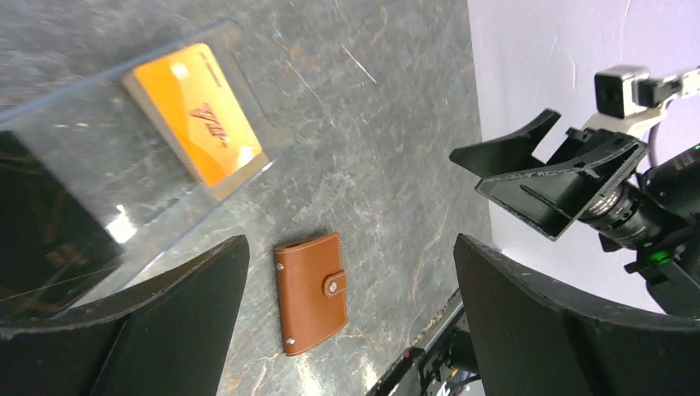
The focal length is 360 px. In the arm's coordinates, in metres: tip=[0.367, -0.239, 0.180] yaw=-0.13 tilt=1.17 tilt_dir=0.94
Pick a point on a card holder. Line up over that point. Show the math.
Card holder: at (312, 282)
Going straight down, the gripper lands at: (178, 233)
Gap right in the image ~ 0.123 m
Gap up in the image ~ -0.052 m
Image right, in the arm's axes = (cos(yaw), sin(yaw)) = (cos(-0.13), sin(-0.13)) = (0.992, -0.130)
Image up, in the arm's axes = (-sin(yaw), cos(yaw)) = (0.130, 0.992)
Move = gap right * image right + gap up * image up = 0.123 * (0.992, -0.130) + (-0.052) * (0.130, 0.992) = (0.115, -0.068) m
New position = tip + move = (0.367, -0.239) + (0.115, -0.068) = (0.482, -0.307) m
Length of the move = sqrt(0.115**2 + (-0.068)**2) = 0.134 m
Lined up to begin with (within 0.02 m)? 0.134 >= 0.02, so no
